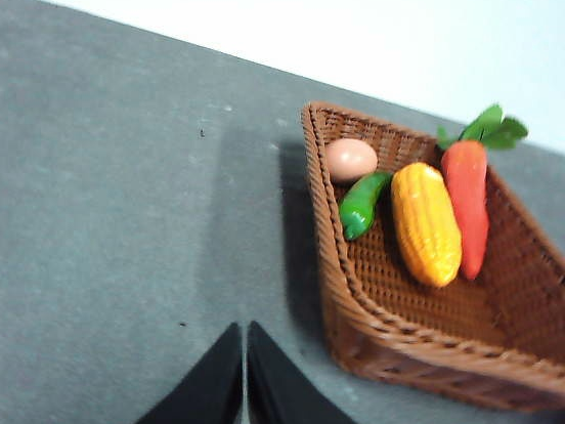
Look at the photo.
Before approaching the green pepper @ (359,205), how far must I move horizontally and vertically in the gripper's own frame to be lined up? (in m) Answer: Move the gripper 0.088 m right and 0.042 m down.
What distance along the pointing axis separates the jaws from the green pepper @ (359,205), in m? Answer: Roughly 0.237 m.
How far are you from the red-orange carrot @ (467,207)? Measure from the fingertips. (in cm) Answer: My estimate: 34.0 cm.
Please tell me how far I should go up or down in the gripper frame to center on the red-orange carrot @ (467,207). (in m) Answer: It's 0.057 m down.
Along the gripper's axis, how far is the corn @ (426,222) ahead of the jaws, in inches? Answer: Approx. 8.7 in.
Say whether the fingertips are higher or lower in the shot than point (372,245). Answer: The fingertips are lower in the shot.
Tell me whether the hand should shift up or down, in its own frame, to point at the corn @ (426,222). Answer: In gripper coordinates, pointing straight at the corn @ (426,222) requires the gripper to move down.
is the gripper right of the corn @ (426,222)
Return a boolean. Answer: false
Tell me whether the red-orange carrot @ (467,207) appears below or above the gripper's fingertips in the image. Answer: In the image, the red-orange carrot @ (467,207) is above the gripper's fingertips.
